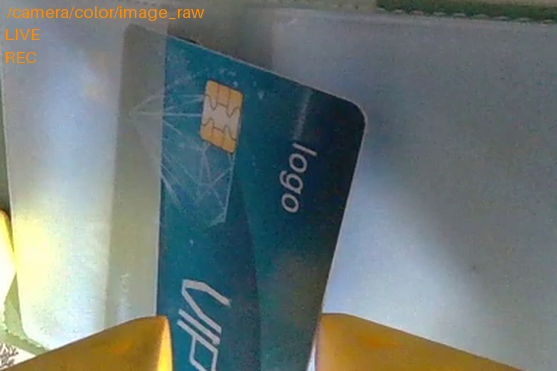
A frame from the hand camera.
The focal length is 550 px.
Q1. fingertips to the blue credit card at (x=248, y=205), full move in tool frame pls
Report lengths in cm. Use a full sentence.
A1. The fingertips will meet the blue credit card at (x=248, y=205) after a gripper-frame move of 0.1 cm to the right, 2.0 cm up and 1.2 cm forward.

